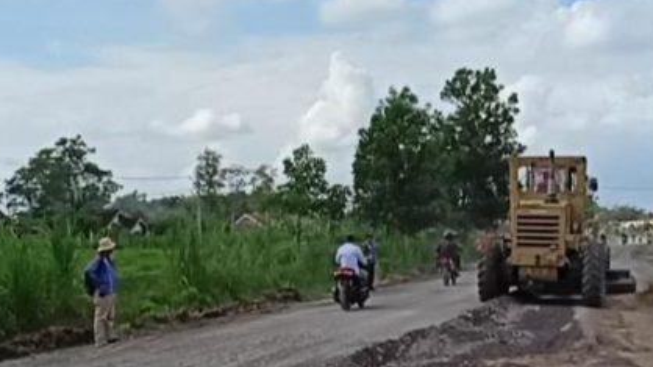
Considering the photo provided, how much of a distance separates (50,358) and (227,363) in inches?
129

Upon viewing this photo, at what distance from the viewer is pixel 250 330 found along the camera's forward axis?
21.5 meters

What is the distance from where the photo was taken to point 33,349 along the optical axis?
62.0 feet

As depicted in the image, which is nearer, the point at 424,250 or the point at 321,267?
the point at 321,267

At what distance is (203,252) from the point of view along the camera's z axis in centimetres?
2853

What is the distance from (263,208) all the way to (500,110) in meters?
12.8

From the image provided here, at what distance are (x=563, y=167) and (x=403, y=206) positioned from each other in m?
29.6

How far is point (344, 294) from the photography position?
85.8 ft

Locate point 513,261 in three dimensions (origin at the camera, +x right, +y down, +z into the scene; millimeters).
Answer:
(3805, 1596, 25827)

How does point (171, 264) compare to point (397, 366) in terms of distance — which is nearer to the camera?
point (397, 366)

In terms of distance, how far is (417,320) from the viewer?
888 inches

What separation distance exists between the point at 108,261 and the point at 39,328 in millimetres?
1693

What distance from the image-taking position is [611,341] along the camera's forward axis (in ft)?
60.6

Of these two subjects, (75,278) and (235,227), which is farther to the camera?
(235,227)

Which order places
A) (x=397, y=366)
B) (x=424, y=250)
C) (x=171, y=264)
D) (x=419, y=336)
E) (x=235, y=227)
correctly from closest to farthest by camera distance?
1. (x=397, y=366)
2. (x=419, y=336)
3. (x=171, y=264)
4. (x=235, y=227)
5. (x=424, y=250)

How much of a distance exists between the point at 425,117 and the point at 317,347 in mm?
40180

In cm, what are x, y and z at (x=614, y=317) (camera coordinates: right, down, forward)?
(525, 245, 2314)

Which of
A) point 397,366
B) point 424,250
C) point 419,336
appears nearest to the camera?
point 397,366

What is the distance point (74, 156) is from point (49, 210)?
4117 centimetres

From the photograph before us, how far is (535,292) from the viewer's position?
1082 inches

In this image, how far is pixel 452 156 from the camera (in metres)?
58.1

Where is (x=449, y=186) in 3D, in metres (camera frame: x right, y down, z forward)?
(5.62, 0.15, 58.02)

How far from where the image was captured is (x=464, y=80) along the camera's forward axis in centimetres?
5987
